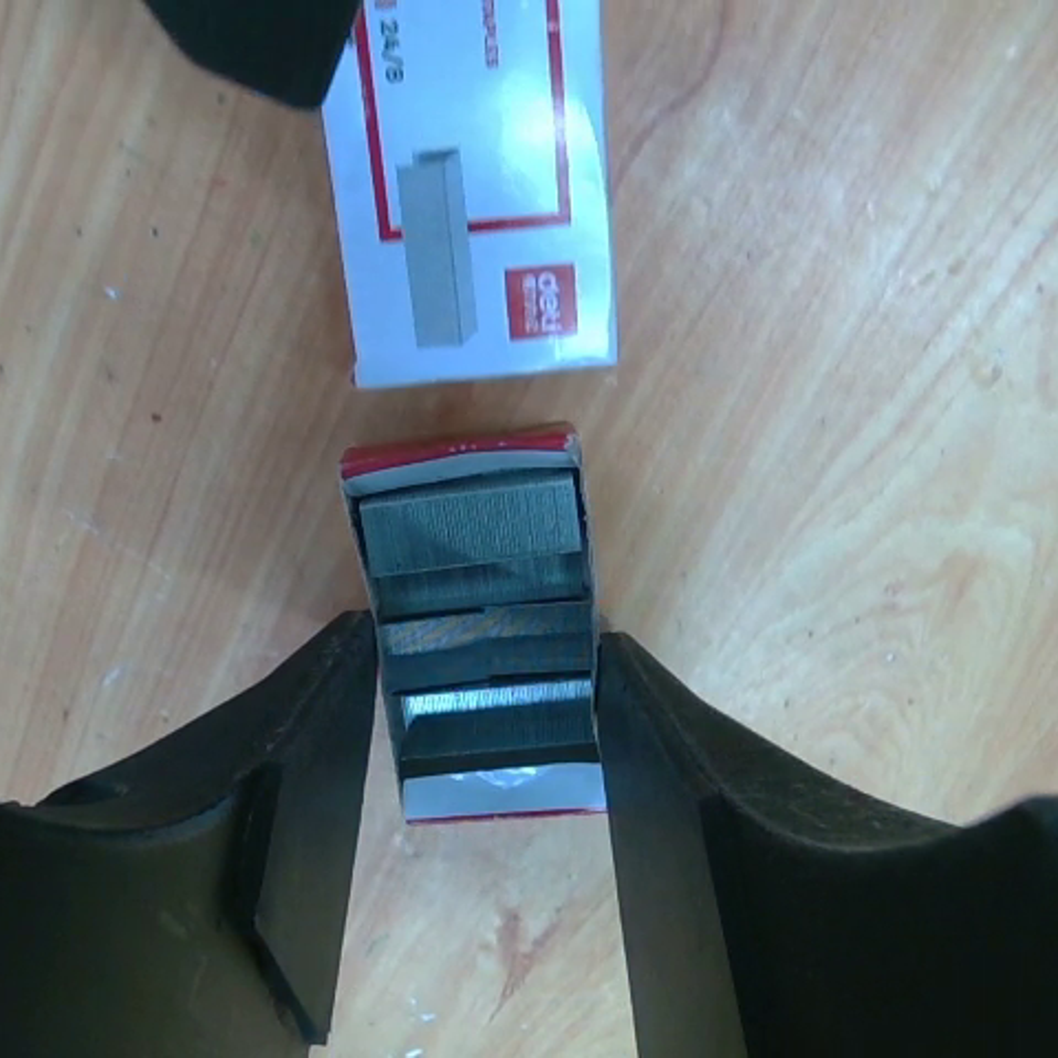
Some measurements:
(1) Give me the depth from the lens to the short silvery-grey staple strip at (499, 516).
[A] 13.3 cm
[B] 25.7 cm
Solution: A
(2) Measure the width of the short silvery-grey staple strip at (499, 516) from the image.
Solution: 1.3 cm
